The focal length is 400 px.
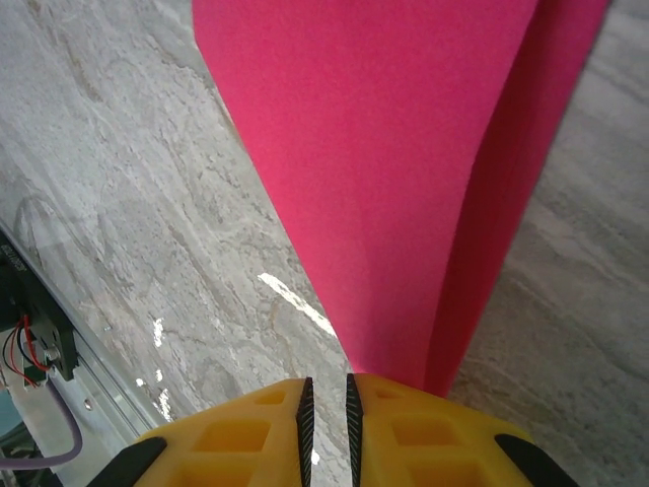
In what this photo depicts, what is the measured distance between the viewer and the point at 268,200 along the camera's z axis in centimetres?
10.9

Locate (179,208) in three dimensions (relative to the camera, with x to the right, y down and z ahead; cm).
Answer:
(-5.2, -1.3, 14.1)

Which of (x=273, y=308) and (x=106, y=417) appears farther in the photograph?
(x=106, y=417)

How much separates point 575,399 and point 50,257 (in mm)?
320

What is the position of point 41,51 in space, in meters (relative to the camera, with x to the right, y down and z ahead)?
(-0.130, -0.088, 0.179)

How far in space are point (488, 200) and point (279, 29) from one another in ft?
0.192

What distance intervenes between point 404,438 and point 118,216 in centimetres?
16.0

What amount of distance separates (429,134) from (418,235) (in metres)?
0.020

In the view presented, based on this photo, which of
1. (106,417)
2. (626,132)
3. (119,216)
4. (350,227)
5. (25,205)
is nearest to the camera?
(626,132)

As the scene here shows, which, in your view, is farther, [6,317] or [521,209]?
[6,317]

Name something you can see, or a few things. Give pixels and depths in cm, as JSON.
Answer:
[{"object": "table", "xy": [153, 203], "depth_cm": 15.3}]

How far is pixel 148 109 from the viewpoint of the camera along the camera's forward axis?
13.5cm

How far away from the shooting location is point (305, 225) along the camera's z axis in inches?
3.99

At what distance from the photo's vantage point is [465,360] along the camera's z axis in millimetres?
84

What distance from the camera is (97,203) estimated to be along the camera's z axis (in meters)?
0.190

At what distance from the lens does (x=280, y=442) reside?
2.43 inches

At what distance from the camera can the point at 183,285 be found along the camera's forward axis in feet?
0.517

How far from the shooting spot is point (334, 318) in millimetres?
105
